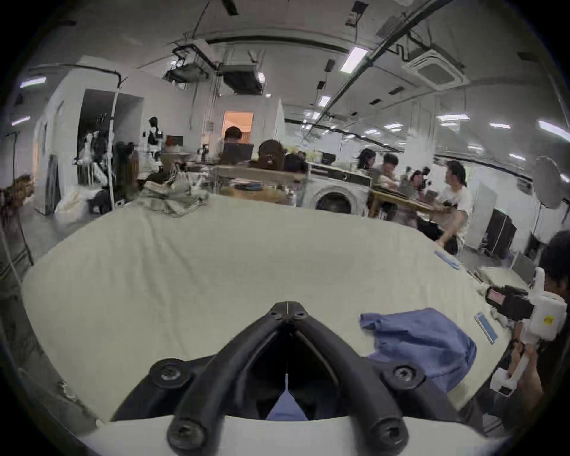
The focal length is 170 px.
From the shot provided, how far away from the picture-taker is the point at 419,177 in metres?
2.028

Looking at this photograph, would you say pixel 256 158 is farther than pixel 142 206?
Yes

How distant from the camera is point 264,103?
5.012m

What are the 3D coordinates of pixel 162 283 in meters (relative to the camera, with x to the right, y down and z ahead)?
(-0.277, 0.124, 0.305)

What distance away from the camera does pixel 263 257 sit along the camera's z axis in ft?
1.601

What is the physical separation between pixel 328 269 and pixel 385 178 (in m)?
2.222

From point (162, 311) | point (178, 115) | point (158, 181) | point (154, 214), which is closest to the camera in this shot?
point (162, 311)

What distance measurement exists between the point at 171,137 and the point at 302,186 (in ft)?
15.675

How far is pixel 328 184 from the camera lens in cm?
139.0

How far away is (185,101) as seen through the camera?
13.002 ft

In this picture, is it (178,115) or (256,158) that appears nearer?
(256,158)

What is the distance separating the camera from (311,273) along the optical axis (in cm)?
45.5

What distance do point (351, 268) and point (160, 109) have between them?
19.131ft

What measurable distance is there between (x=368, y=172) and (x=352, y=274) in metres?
1.579

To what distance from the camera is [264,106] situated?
199.24 inches

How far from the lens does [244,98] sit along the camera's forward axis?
15.912ft

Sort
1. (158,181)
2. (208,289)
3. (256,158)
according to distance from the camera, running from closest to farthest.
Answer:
(208,289) < (256,158) < (158,181)

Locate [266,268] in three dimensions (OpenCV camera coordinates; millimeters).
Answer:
(-50, 107, 443)

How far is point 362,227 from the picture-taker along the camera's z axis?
2.972 feet

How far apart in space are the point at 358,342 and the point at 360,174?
1.418 meters

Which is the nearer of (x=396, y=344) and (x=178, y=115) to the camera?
(x=396, y=344)

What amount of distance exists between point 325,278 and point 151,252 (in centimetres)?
50.2

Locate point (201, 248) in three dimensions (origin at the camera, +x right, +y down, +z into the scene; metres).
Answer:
(-0.250, 0.058, 0.464)
